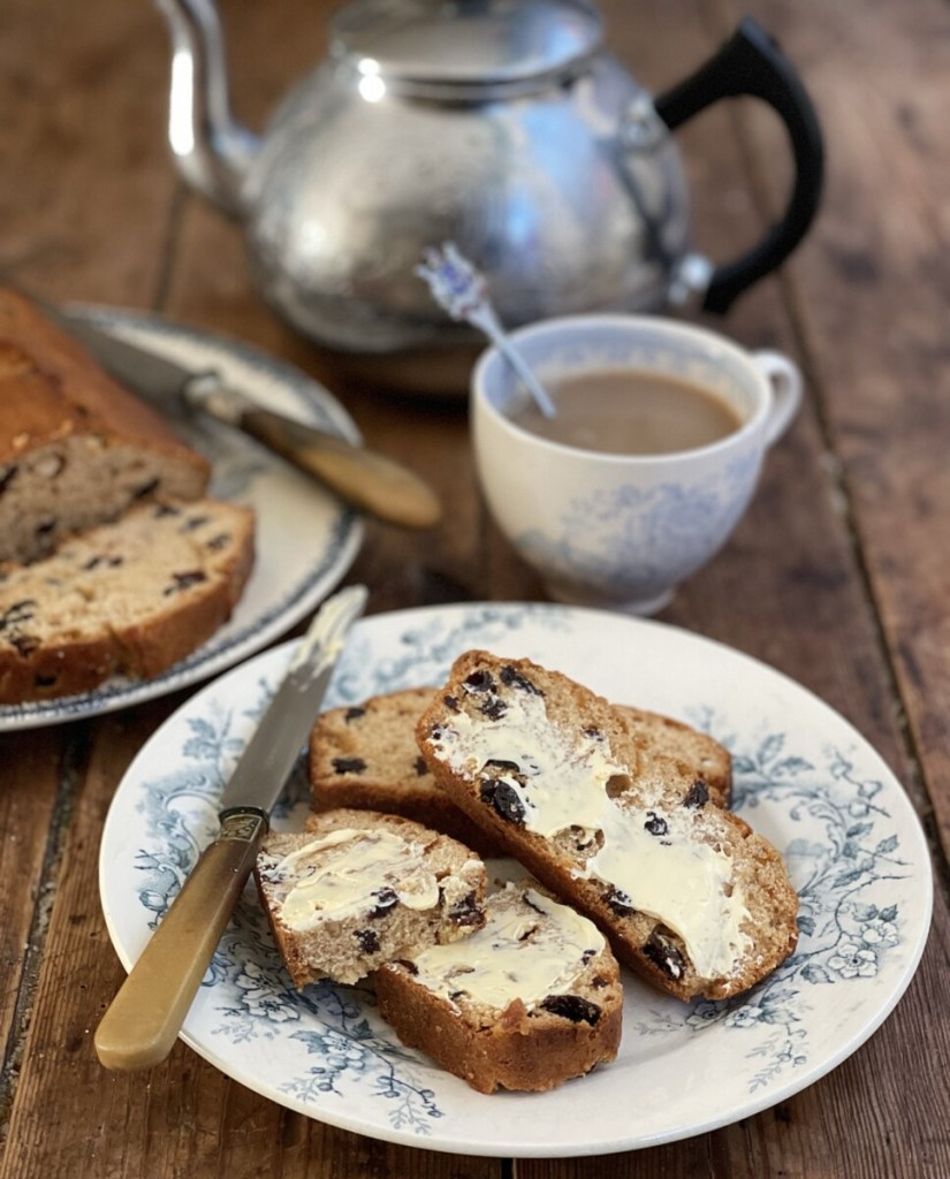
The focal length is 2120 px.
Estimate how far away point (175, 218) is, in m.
1.01
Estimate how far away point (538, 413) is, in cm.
73.6
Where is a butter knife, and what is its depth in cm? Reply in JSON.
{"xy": [226, 858], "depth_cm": 56.8}
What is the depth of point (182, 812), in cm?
60.3
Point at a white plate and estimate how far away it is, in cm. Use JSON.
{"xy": [660, 1035], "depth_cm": 55.8}
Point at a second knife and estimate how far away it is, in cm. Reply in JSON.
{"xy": [265, 427], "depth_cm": 77.8}
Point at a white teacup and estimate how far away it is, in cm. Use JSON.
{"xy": [625, 494], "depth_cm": 69.4}
